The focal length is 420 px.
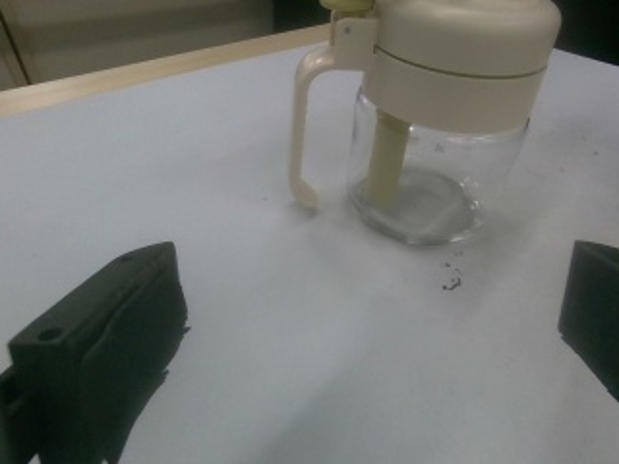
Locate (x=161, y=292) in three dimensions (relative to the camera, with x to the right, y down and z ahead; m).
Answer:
(-0.028, 0.012, 0.082)

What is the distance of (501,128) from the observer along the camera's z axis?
17.6 cm

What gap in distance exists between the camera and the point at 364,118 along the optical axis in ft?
0.668

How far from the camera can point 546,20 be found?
0.517 feet

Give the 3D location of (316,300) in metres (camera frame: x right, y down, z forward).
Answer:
(0.003, 0.032, 0.194)

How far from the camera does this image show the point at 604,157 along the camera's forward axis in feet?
0.996

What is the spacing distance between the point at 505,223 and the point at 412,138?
0.093 m

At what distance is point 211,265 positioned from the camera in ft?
0.682

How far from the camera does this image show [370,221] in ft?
0.754

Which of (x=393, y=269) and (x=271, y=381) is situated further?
(x=393, y=269)

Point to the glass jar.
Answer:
(442, 145)

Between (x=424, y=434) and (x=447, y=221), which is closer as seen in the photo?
(x=424, y=434)

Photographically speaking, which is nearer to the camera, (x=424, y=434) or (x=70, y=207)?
(x=424, y=434)

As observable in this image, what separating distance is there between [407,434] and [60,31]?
1.494m

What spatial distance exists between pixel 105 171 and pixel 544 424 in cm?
26.3

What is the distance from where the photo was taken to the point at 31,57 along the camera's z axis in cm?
124.2

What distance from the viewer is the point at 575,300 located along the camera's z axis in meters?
0.083

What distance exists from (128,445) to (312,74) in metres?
0.161
